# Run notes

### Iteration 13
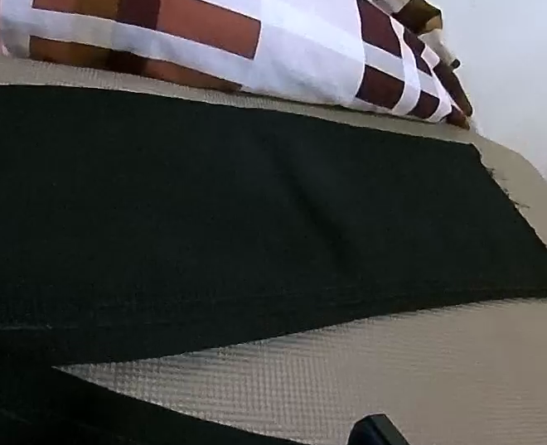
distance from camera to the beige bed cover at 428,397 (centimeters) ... 26.6

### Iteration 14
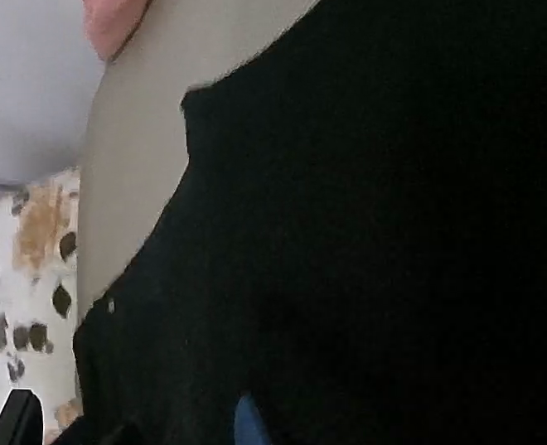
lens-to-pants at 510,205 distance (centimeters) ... 11.3
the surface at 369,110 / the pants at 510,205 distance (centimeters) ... 6.4
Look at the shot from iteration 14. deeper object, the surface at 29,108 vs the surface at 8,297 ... surface at 29,108
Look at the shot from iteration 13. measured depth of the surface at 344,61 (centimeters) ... 42.5
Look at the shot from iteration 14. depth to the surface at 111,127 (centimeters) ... 64.7
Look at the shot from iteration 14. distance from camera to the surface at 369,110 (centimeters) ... 16.2
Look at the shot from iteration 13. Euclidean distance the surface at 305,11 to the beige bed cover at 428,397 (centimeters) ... 30.6
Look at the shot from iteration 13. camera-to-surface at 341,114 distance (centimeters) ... 45.8
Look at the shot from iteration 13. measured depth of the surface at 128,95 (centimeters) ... 34.3
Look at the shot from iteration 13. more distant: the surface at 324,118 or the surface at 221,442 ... surface at 324,118
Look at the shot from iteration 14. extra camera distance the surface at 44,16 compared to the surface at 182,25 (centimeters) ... 34.9
